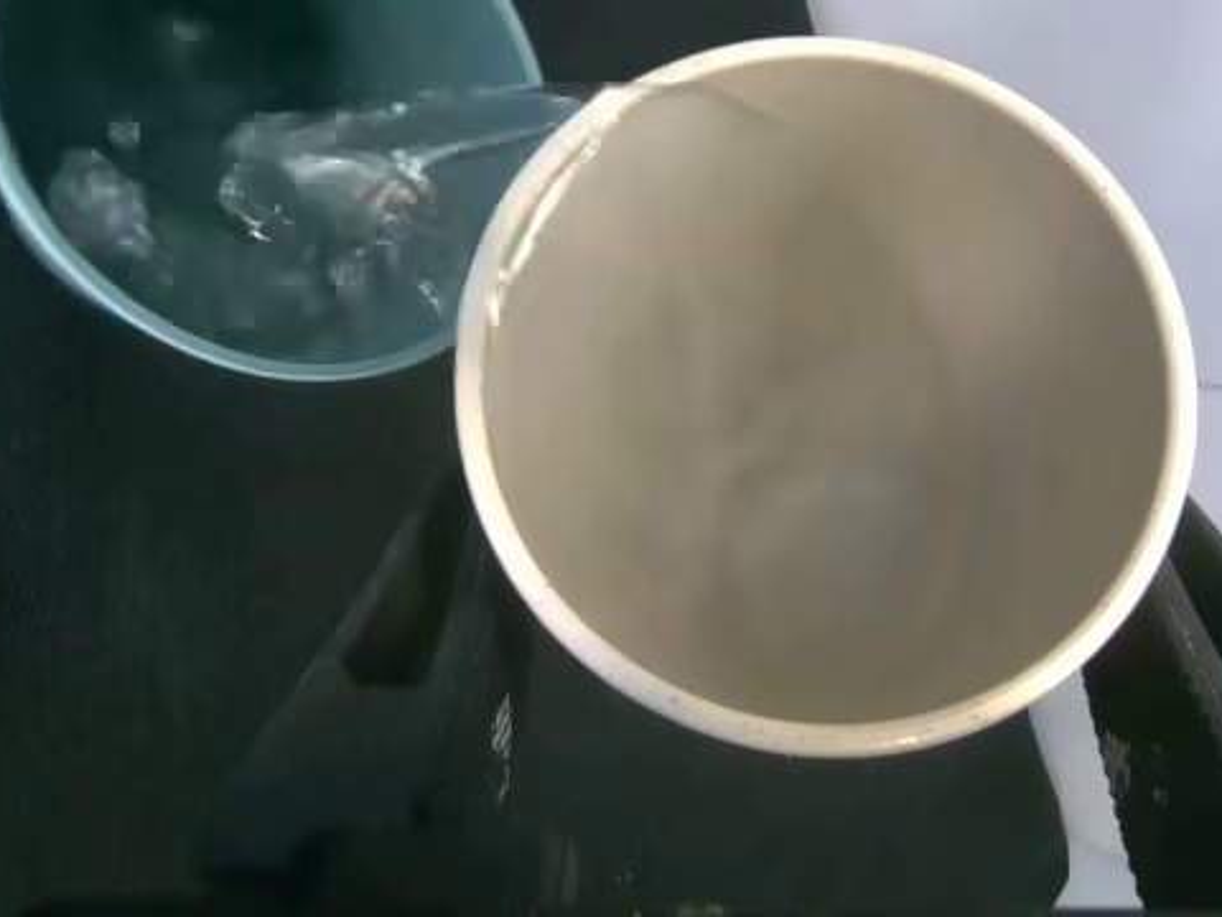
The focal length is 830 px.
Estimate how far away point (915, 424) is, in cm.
12.2
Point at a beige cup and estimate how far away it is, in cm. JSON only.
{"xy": [826, 383], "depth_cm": 12.5}
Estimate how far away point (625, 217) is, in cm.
9.8
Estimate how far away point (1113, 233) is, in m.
0.09
